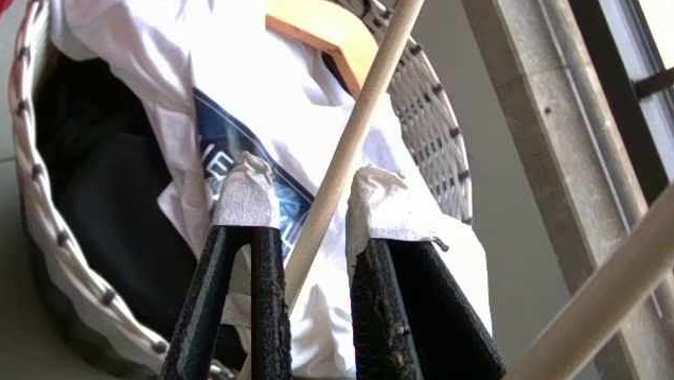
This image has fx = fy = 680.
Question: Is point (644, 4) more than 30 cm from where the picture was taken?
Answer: yes

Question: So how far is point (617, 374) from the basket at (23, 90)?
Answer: 66.1 cm

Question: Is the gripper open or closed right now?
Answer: The gripper is open, with a gap between its two fingers.

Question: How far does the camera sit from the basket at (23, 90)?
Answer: 40.6 cm

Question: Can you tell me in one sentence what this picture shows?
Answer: A black two-fingered gripper with pale wrapped tips is held over a woven basket containing a white printed garment and a wooden hanger, with wooden rods crossing the view.

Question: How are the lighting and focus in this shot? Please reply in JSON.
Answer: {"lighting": "daylight, with bright white fabric and a dark basket interior", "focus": "mostly clear, slightly soft"}

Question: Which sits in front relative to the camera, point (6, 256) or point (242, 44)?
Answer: point (242, 44)

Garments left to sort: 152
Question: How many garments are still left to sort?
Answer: 152 garments

